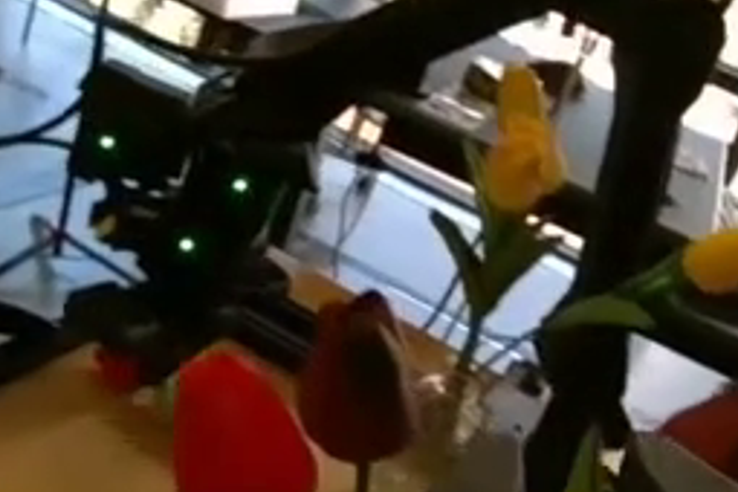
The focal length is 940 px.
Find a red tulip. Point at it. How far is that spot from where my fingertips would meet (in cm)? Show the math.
Where the fingertips would meet: at (552, 488), depth ≈ 11.0 cm
Red tulip: at (241, 447), depth ≈ 22.1 cm
Forward = object depth - fingertip depth = 22.1 - 11.0 = 11.1 cm
Right of the fingertips ≈ -6.3 cm
Down from the fingertips ≈ 1.0 cm
Straight-line distance = √(forward² + right² + down²) = √(11.1² + (-6.3)² + 1.0²) = 12.8 cm
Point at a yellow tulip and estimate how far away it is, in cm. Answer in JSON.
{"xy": [724, 256], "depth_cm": 51.3}
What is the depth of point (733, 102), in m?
3.386
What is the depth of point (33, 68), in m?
3.234
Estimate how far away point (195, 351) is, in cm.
69.9
